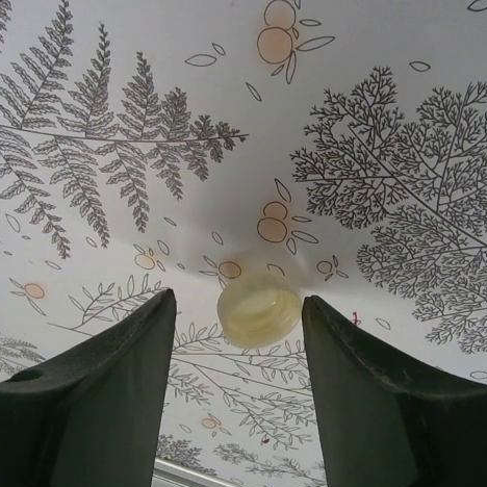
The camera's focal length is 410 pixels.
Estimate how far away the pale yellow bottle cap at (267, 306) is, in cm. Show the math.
Real size ~ 3.2 cm
Edge pixels: (220, 323), (299, 296)
Size in pixels = sqrt((299 - 220)**2 + (323 - 296)**2) = 83 px
Depth = focal length * real size / size in pixels = 410 * 3.2 / 83 = 15.8 cm
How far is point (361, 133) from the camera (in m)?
0.126
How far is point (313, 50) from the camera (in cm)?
11.6
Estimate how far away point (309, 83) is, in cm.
12.0
